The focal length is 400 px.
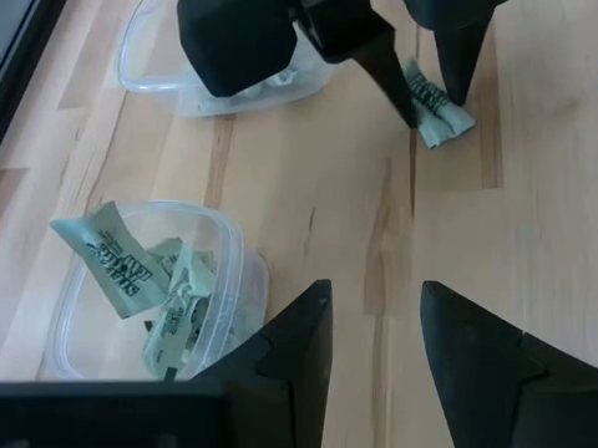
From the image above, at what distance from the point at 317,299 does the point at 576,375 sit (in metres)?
0.053

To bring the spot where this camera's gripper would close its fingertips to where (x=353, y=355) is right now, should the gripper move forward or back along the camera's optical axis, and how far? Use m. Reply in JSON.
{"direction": "forward", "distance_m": 0.079}

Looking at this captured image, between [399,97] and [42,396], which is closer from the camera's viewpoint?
[42,396]

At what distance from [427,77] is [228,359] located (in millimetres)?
212

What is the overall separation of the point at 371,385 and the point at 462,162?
0.388 feet

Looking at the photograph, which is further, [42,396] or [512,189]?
[512,189]

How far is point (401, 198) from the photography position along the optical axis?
0.676 ft

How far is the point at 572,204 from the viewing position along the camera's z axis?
171 mm

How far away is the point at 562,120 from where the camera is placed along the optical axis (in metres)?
0.186

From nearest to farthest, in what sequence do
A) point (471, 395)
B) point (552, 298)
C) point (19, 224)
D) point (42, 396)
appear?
point (42, 396), point (471, 395), point (552, 298), point (19, 224)

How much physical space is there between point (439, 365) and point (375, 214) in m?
0.126

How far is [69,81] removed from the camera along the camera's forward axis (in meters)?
0.373

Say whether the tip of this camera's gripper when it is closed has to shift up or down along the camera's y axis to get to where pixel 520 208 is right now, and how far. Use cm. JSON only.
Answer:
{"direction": "up", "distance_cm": 2.7}

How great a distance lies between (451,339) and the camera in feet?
0.261

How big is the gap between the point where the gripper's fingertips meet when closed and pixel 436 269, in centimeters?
8.9

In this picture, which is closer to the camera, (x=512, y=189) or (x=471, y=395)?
(x=471, y=395)

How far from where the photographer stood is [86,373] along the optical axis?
0.806ft

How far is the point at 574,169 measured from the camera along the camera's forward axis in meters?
0.176

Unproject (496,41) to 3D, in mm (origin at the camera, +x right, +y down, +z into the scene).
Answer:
(112, -104, 218)

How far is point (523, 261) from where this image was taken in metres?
0.171

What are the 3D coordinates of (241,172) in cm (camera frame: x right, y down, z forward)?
(-3.5, -3.2, 25.7)

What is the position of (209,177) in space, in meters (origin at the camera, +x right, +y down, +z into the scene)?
(-0.056, -0.030, 0.265)

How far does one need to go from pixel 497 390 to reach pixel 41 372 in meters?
0.280

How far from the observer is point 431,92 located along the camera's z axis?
21.4 cm

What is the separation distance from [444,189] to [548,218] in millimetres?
50

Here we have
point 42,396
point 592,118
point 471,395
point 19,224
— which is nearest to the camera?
point 42,396

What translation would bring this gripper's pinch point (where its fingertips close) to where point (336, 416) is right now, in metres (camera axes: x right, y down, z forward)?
(-0.004, 0.067, 0.072)
